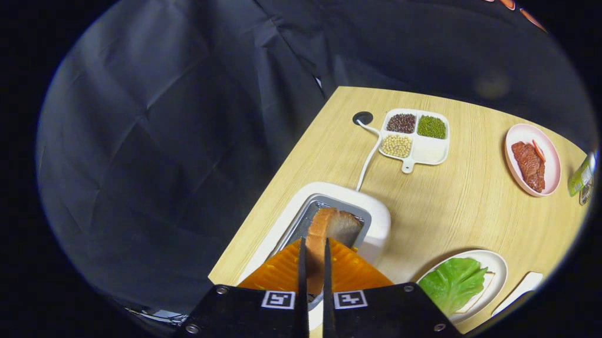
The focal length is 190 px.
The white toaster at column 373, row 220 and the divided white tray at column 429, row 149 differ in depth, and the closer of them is the white toaster.
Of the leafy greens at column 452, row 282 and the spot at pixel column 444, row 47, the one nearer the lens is the leafy greens at column 452, row 282.
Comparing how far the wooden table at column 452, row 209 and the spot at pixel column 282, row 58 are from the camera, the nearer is the wooden table at column 452, row 209.
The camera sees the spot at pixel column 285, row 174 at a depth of 0.495 m.
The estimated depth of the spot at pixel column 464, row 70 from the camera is 0.336 m.
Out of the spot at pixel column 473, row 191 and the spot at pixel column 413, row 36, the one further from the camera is the spot at pixel column 413, row 36.
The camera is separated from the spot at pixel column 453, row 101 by 0.378 m.
